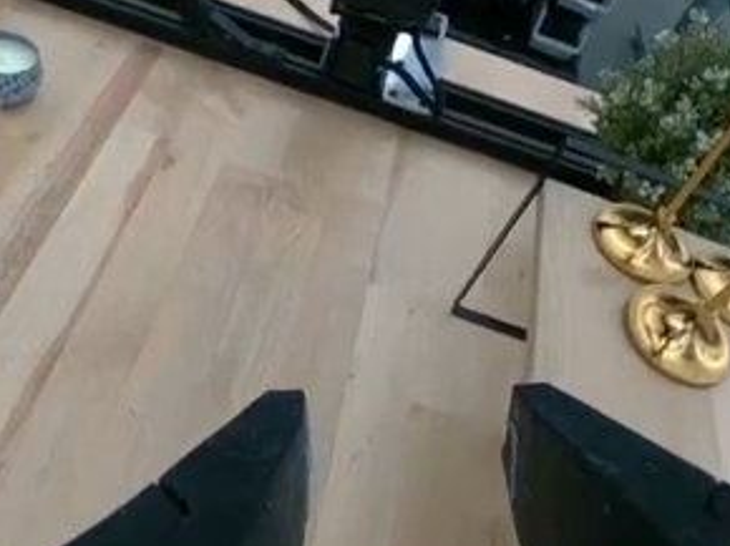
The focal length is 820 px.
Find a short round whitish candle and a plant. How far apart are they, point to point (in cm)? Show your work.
Short round whitish candle: pixel (3, 69), depth ~ 63.7 cm
Plant: pixel (675, 99), depth ~ 61.3 cm
Gap in the image plane ~ 51.7 cm
Depth gap = 63.7 - 61.3 = 2.4 cm
Straight-line distance = sqrt(gap in the image plane**2 + depth gap**2) = sqrt(51.7**2 + 2.4**2) = 51.8 cm
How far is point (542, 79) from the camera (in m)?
0.904
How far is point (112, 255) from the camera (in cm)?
59.1
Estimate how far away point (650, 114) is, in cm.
62.0
